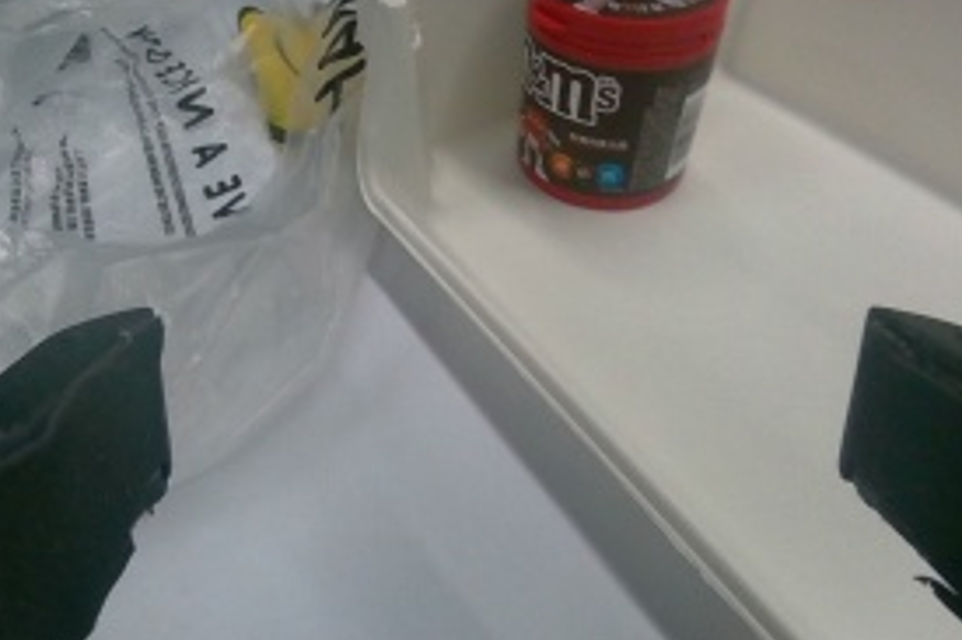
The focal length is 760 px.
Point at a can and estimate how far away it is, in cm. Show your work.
Position in the image: (617, 71)
Opposite edges: (530, 66), (708, 79)
Size in the image = √((708 − 530)² + (79 − 66)²) = 178 px
Real size ≈ 5.7 cm
Distance = focal length × real size / size in the image = 760 × 5.7 / 178 = 24.3 cm
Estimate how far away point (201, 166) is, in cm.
29.5
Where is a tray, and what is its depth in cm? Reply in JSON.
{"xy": [925, 103], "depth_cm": 28.3}
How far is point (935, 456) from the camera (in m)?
0.078
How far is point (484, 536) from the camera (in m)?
0.194
